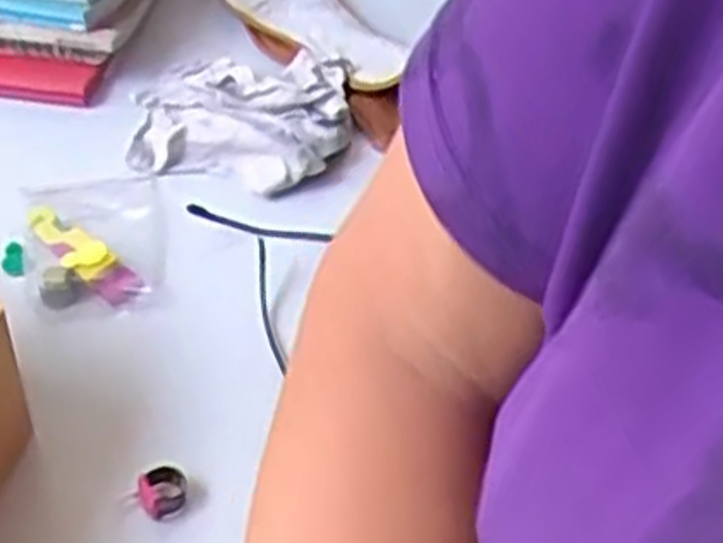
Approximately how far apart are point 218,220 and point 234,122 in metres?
0.089

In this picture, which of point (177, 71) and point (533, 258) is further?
point (177, 71)

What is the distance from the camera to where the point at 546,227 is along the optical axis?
0.860 ft

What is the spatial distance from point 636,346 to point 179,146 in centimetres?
53.5

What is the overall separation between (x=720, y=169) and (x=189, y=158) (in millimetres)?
546

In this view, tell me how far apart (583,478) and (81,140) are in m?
0.614

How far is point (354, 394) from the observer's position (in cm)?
30.3

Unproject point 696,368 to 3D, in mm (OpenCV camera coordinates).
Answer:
(61, 18, 206)

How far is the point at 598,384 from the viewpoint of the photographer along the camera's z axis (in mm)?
221

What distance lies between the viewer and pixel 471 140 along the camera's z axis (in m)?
0.268

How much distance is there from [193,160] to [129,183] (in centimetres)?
4.2

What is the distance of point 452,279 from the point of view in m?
0.287

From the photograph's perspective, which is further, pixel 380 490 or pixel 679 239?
pixel 380 490

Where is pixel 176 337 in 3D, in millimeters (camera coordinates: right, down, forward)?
(-102, 36, 618)

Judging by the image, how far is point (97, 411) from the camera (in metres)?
0.567

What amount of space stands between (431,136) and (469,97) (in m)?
0.016

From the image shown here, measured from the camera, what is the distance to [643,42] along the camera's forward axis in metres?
0.226

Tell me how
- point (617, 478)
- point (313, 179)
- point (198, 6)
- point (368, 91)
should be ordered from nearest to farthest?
point (617, 478), point (313, 179), point (368, 91), point (198, 6)

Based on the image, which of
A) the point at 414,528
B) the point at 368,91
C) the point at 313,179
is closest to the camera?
the point at 414,528

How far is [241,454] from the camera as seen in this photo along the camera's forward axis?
0.582m

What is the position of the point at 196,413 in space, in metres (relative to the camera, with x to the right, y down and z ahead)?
(-0.087, 0.075, 0.594)

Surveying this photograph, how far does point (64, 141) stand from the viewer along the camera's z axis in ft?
2.571

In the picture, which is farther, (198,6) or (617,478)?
(198,6)
